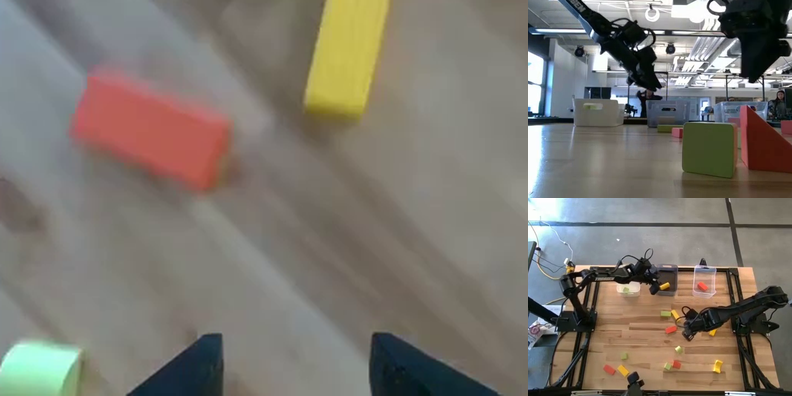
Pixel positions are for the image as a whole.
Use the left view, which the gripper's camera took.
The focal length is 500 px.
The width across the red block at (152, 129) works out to 3.2 centimeters.
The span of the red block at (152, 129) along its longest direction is 6.3 centimeters.
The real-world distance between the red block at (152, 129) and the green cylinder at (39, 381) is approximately 11.4 centimeters.
